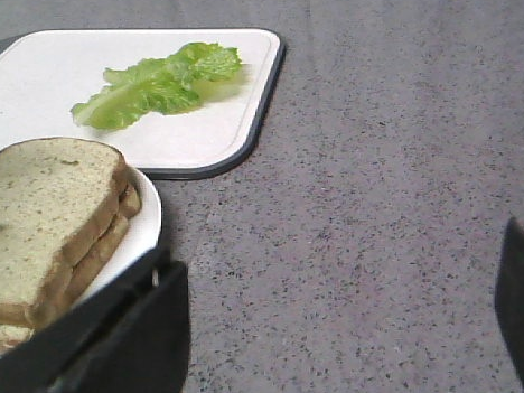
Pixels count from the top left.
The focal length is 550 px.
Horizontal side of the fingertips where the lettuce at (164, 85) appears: left
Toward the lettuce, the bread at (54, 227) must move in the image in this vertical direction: up.
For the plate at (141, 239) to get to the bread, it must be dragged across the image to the left.
